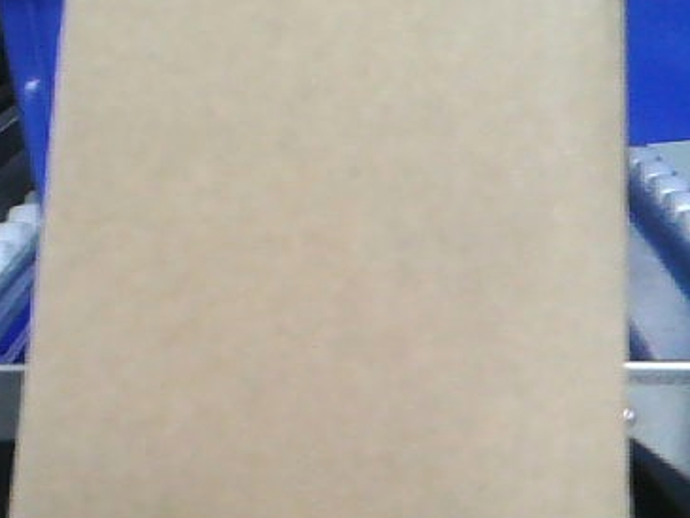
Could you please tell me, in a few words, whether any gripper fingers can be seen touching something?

No gripper fingers are visible.

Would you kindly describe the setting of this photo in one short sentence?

It looks like an industrial setting, with blue panels, grey metal parts and rows of small white rollers at the sides.

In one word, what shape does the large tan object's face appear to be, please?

Rectangular

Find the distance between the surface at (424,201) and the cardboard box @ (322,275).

around 1.1 cm

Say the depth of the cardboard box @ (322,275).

around 8.1 cm

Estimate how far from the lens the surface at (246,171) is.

around 8.1 cm

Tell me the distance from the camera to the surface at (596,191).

around 8.4 cm

